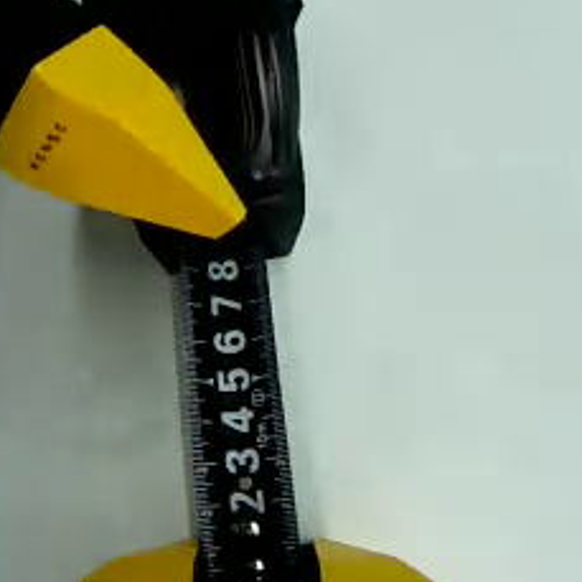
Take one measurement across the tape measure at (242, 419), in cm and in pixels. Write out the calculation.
Physical span ≈ 2.3 cm
Edges: (183, 424), (282, 416)
Span in the image = √((282 - 183)² + (424 - 416)²) = 99 px
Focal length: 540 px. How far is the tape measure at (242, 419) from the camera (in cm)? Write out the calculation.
Depth = focal length × physical span / span in the image = 540 × 2.3 / 99 = 12.5 cm
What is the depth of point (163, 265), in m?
0.146
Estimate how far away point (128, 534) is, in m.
0.127
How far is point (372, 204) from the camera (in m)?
0.158
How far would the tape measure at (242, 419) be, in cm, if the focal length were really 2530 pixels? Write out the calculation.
Depth = focal length × physical span / span in the image = 2530 × 2.3 / 99 = 58.8 cm
